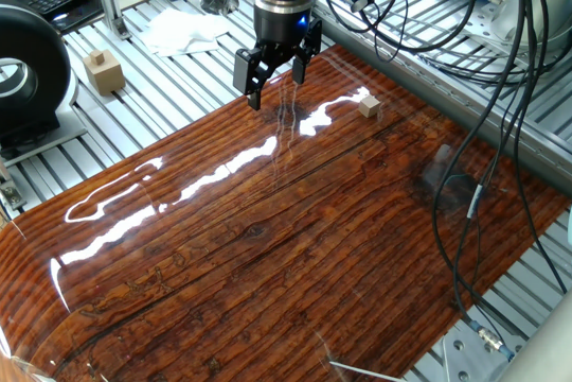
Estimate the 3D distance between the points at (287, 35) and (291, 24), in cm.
1.5
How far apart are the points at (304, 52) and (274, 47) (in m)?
0.061
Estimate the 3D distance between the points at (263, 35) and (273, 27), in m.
0.023
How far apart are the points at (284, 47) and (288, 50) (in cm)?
1.3
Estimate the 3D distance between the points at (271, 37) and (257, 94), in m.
0.092
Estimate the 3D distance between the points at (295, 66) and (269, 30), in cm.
13.2
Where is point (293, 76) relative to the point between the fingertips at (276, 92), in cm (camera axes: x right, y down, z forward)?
2.7, -2.8, 1.8
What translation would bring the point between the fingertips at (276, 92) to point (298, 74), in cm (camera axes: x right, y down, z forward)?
3.3, -2.9, 0.7
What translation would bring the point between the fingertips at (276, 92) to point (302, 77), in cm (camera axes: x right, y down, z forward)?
3.9, -2.3, 0.3
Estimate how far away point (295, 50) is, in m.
0.675
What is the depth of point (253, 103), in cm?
70.9
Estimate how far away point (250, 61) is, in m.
0.635
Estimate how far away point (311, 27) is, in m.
0.693
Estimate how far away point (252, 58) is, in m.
0.636
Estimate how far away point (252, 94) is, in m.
0.694
